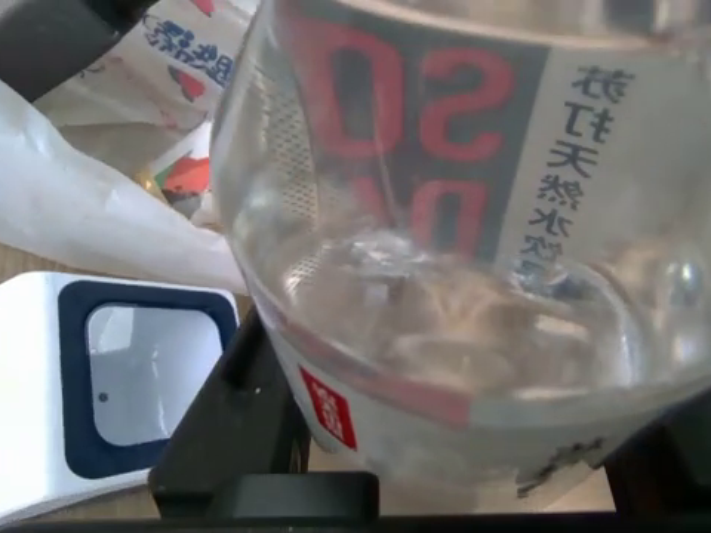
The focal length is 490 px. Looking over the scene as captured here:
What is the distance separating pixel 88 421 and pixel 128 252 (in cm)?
8.9

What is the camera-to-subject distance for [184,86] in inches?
14.87

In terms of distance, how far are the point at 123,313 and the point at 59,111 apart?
6.56 inches

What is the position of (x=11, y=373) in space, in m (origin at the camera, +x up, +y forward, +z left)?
(-0.041, 0.191, 0.131)

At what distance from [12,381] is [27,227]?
0.079m

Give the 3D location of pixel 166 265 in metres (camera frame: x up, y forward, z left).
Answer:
(0.001, 0.264, 0.101)

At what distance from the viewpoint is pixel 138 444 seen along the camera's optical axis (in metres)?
0.203

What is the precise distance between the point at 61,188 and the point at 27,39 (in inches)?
3.36

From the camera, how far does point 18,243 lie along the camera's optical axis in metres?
0.245

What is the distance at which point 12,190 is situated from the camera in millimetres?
215

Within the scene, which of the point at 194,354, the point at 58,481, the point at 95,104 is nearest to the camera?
the point at 58,481

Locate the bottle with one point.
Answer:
(519, 253)

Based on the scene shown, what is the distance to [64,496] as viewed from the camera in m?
0.175

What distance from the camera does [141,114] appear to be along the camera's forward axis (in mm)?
357

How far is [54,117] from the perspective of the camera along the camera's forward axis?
1.014 ft

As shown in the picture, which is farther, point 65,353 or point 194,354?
point 194,354

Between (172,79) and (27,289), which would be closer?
(27,289)

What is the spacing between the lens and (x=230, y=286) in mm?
294
